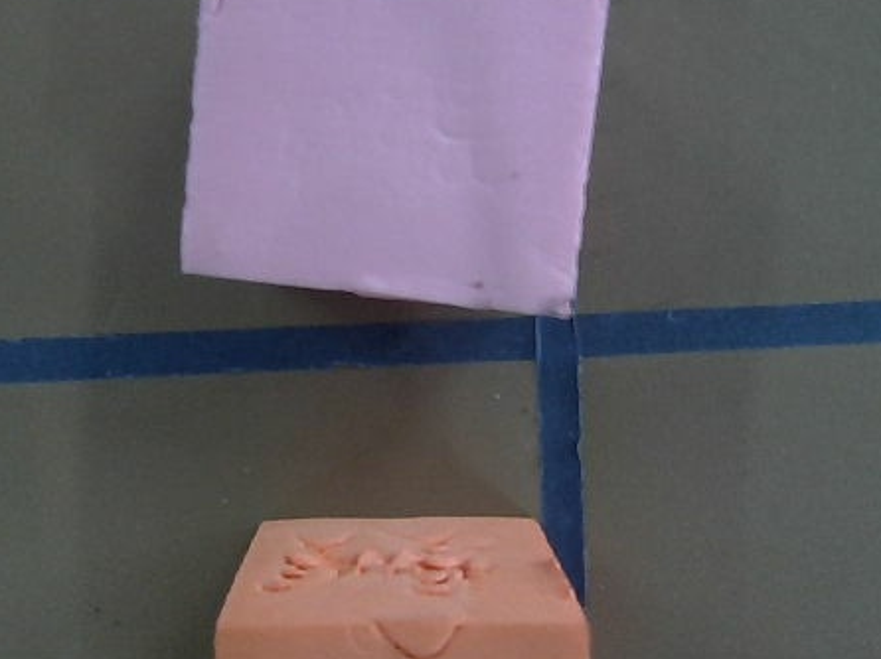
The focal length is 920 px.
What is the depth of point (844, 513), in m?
0.212
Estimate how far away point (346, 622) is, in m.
0.149
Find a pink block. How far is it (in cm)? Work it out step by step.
Pixel: (396, 83)
Edge pixels: (195, 77), (594, 121)
Span in the image = sqrt((594 - 195)**2 + (121 - 77)**2) = 401 px
Real span ~ 6.2 cm
Distance from the camera = focal length * real span / span in the image = 920 * 6.2 / 401 = 14.2 cm
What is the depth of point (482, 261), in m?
0.144
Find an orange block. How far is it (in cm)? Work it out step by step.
Pixel: (378, 640)
Edge pixels: (216, 638), (587, 638)
Span in the image = 587 - 216 = 371 px
Real span ~ 6.0 cm
Distance from the camera = focal length * real span / span in the image = 920 * 6.0 / 371 = 14.9 cm
